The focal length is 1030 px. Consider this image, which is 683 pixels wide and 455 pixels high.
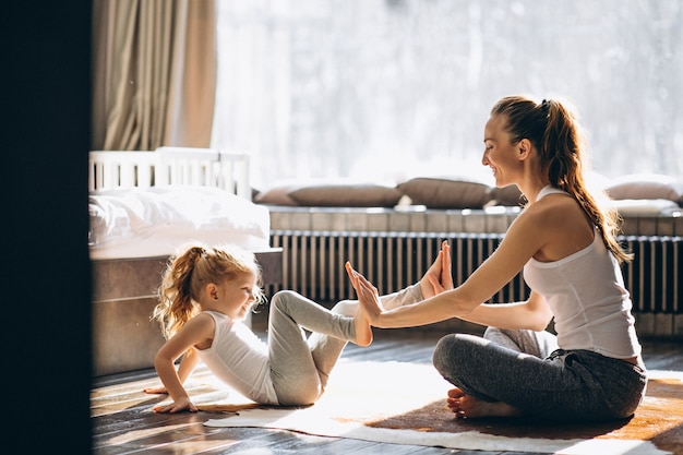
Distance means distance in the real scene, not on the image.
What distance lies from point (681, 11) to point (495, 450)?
3.46 metres

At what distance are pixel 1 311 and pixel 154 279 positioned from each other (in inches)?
92.8

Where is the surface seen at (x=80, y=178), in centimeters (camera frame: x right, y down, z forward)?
(-27, -5, 105)

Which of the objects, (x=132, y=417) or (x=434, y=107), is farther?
(x=434, y=107)

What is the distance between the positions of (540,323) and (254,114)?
3.64 metres

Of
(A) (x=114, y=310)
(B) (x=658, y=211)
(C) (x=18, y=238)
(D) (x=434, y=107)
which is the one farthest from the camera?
(D) (x=434, y=107)

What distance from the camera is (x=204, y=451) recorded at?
212cm

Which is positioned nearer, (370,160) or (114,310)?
(114,310)

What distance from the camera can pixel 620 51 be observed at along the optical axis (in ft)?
16.8

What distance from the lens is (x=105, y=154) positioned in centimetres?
509

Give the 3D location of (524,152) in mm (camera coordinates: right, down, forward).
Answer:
(426, -175, 2393)

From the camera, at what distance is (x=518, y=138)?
2.38m

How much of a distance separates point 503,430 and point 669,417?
489 mm

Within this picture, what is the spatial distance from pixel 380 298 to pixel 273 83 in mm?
3514

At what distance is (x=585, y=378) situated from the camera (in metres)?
2.32

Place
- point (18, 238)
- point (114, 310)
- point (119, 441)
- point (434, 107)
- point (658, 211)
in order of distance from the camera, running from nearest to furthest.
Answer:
point (18, 238) < point (119, 441) < point (114, 310) < point (658, 211) < point (434, 107)

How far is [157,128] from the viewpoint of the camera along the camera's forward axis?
5.57 meters

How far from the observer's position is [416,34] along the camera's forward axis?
5.59m

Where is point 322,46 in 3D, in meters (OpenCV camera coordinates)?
(-0.11, -1.02, 5.80)

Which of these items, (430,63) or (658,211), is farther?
(430,63)

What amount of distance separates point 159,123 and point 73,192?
15.1 ft

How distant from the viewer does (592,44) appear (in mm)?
5184

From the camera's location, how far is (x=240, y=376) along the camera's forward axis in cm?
270
